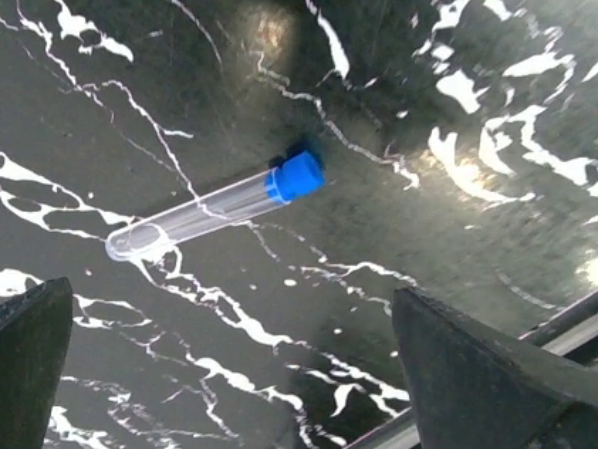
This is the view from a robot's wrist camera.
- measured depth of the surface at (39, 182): 20.4 cm
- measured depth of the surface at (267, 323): 23.0 cm
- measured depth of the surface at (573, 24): 15.6 cm
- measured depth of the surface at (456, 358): 11.2 cm
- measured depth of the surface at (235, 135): 18.5 cm
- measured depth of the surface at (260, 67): 17.1 cm
